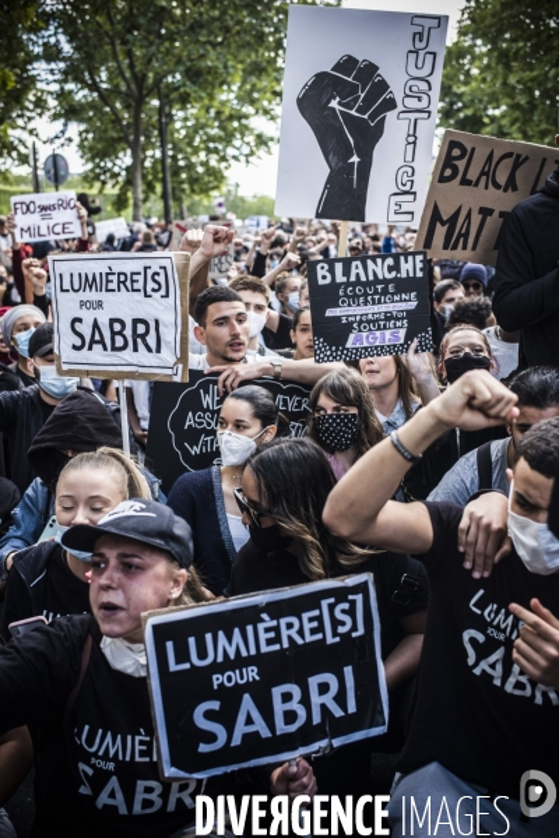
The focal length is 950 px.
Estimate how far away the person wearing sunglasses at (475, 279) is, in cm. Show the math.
Edges: (471, 262), (471, 297)
Physical size ≈ 34.2 cm
Apparent size = 297 − 262 = 35 px
Distance = focal length × physical size ÷ apparent size = 950 × 34.2 ÷ 35 = 928.3 cm
